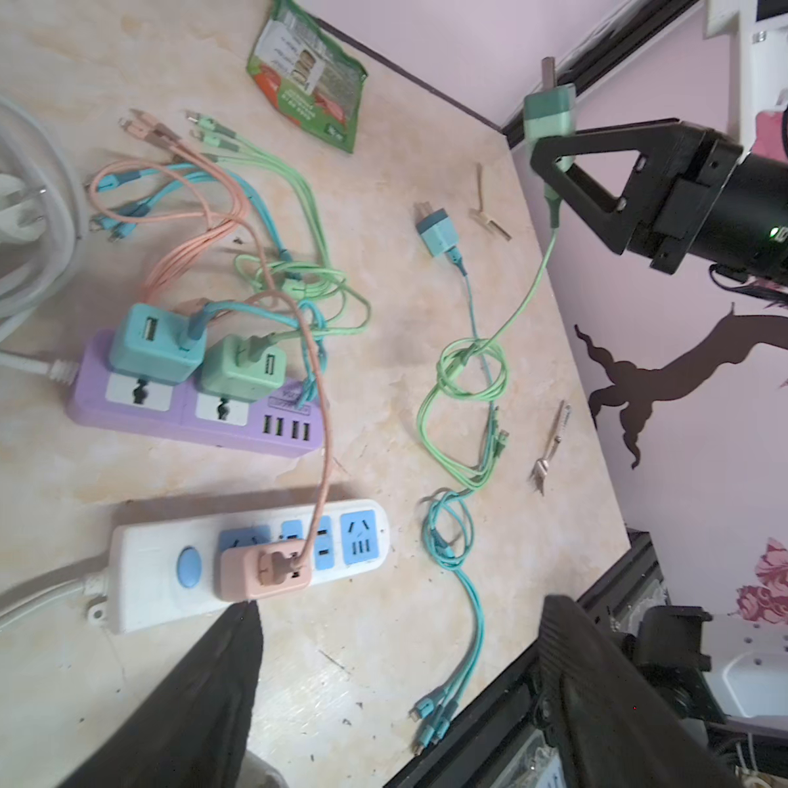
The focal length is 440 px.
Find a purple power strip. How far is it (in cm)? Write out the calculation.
Pixel: (112, 400)
Endpoints: (79, 372), (322, 439)
Size in pixels = √((322 − 79)² + (439 − 372)²) = 252 px
True size ≈ 15.7 cm
Distance = focal length × true size / size in pixels = 440 × 15.7 / 252 = 27.4 cm
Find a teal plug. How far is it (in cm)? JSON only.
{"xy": [156, 351], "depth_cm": 23.1}
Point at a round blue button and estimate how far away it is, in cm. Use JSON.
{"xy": [191, 562], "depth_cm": 25.3}
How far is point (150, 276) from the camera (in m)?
0.30
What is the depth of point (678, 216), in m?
0.24
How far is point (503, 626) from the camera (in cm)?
45.8
